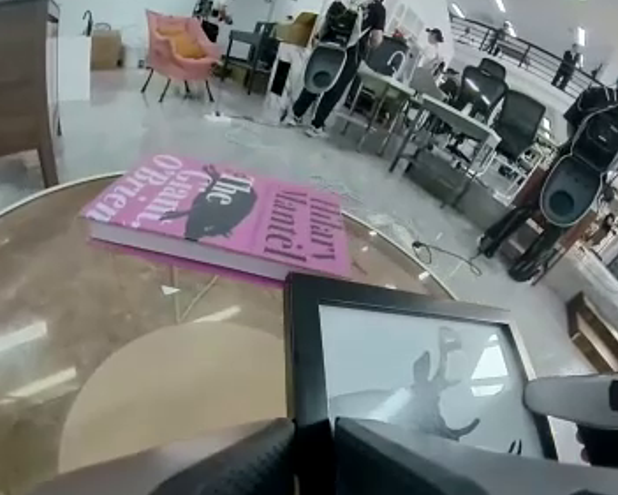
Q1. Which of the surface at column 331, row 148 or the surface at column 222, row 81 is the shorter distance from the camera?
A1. Closer: the surface at column 331, row 148

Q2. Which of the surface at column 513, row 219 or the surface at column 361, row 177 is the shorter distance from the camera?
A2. Closer: the surface at column 513, row 219

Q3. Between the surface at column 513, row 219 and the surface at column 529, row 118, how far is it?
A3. approx 4.0 feet

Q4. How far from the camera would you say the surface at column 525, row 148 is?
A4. Close to 6.8 feet.

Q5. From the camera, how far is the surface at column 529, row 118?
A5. Estimated at 6.4 feet.

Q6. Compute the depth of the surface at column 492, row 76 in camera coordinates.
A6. Roughly 6.9 feet.

